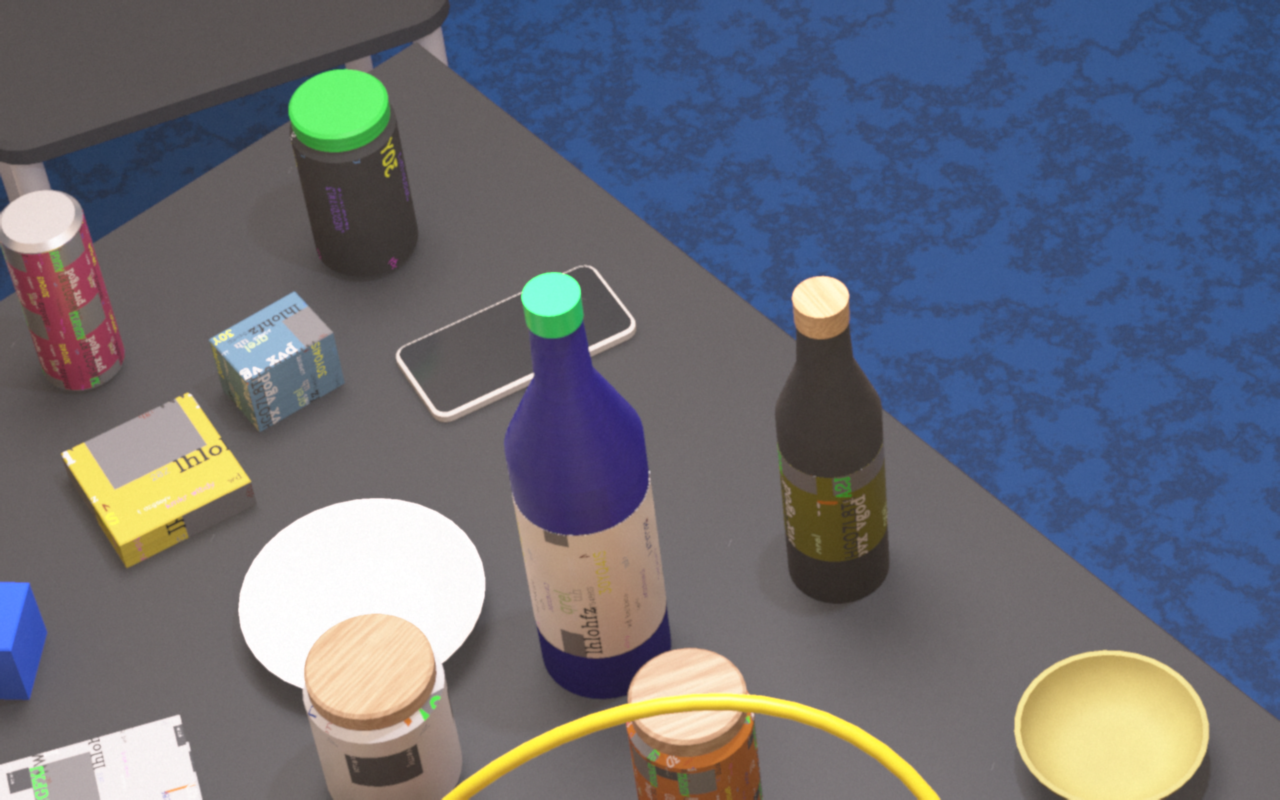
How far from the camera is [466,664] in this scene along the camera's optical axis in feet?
6.36

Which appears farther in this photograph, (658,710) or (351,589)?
(351,589)

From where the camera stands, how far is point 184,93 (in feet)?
9.71

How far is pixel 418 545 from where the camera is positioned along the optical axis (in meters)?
1.99

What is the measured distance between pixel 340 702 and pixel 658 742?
18.0 centimetres

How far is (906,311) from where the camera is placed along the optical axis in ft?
10.93

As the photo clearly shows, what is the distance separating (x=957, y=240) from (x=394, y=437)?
1.43 m

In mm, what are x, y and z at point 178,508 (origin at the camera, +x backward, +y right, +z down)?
(-2005, -278, 65)

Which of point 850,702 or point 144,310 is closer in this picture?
point 850,702

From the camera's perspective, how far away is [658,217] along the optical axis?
11.316ft

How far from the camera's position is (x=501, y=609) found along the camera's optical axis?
1962 millimetres

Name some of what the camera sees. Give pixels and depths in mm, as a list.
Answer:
- plate (360, 578): 1981 mm
- box (277, 361): 2042 mm

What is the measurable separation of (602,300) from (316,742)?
0.40 meters

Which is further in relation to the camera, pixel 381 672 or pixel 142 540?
pixel 142 540

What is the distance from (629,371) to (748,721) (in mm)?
368

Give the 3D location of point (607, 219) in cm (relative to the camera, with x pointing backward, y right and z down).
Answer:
(-216.6, -2.1, -11.7)

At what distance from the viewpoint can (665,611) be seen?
1902 mm

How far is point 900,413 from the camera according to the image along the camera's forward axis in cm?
324.5
